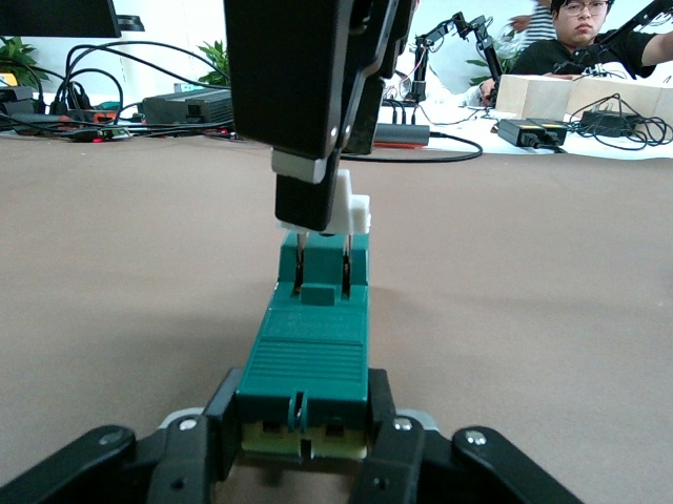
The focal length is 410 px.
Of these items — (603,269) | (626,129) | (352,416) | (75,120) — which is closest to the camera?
(352,416)

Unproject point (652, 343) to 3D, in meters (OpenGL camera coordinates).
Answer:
(0.157, -0.044, -0.202)

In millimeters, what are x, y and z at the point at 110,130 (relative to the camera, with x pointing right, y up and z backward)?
(-354, 195, -627)

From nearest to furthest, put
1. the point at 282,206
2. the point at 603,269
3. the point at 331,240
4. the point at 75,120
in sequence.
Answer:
the point at 282,206 < the point at 331,240 < the point at 603,269 < the point at 75,120

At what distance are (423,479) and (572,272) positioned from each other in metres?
0.215

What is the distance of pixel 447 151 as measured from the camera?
1.953 ft

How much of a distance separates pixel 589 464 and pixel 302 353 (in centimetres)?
10.8

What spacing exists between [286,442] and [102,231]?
0.844 ft

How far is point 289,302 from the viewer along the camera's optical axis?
0.175 metres

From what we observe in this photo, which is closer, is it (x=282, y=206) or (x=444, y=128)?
(x=282, y=206)

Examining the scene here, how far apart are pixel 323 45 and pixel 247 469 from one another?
0.135m

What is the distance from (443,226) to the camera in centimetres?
33.7

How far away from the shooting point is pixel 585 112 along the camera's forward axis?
803 millimetres

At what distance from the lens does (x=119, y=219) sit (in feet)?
1.106

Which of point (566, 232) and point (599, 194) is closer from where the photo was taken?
point (566, 232)

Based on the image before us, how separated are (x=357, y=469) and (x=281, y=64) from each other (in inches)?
5.19

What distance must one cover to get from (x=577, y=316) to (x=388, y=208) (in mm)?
190

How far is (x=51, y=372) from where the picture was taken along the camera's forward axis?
17.8cm

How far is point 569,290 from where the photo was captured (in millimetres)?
249

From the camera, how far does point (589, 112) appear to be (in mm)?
792

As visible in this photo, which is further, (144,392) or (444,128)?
(444,128)

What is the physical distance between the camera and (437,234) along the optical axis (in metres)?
0.321

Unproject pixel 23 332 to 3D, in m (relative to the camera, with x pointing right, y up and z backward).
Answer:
(-0.158, -0.038, -0.202)
